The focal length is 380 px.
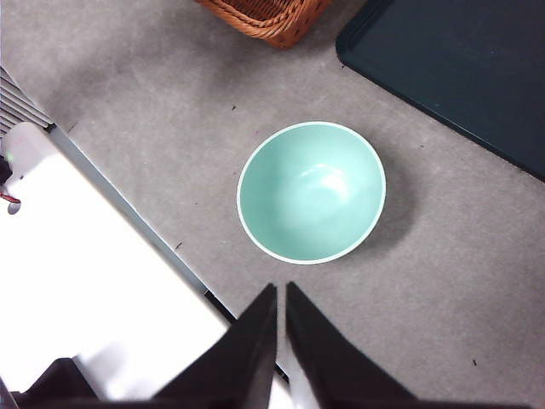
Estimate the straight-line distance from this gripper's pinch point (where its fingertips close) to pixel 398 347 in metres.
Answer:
0.218

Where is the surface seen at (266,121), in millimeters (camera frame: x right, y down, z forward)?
(-14, -86, 403)

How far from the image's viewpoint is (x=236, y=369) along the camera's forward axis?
7.5 centimetres

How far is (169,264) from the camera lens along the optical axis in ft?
1.251

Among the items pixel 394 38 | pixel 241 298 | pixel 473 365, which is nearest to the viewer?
pixel 473 365

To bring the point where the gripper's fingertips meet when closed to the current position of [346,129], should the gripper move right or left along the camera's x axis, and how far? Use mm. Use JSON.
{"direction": "right", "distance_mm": 53}

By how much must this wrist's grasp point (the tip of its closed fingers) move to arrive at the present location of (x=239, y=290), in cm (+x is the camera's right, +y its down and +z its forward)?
(-3.7, 5.1, 22.9)

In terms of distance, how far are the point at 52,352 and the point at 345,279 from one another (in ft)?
0.981

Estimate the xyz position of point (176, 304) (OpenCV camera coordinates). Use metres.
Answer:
(-0.097, 0.096, 0.364)

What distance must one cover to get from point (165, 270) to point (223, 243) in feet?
0.212

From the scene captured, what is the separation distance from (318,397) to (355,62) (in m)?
0.371

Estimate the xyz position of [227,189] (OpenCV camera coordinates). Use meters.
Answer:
(-0.052, -0.014, 0.389)

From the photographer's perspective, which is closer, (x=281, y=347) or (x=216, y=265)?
(x=281, y=347)

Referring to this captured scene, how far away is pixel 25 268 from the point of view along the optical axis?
426 mm

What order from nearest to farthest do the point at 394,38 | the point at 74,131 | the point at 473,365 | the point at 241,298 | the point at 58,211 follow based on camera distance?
the point at 473,365 < the point at 241,298 < the point at 394,38 < the point at 58,211 < the point at 74,131

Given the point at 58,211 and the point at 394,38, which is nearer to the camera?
the point at 394,38

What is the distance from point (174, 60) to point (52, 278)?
28.2cm

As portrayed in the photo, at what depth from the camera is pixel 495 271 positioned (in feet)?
0.983

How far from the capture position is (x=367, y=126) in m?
0.369

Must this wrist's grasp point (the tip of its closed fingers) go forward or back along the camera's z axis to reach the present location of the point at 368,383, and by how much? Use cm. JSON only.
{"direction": "back", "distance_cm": 5.3}

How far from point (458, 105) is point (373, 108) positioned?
75mm

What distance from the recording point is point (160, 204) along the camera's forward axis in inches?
15.96

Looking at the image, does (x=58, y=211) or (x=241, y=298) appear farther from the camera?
(x=58, y=211)

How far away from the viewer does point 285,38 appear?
39.9cm

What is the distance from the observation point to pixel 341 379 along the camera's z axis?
0.233ft

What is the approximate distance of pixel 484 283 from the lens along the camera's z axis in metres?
0.299

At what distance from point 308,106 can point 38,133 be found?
1.147 ft
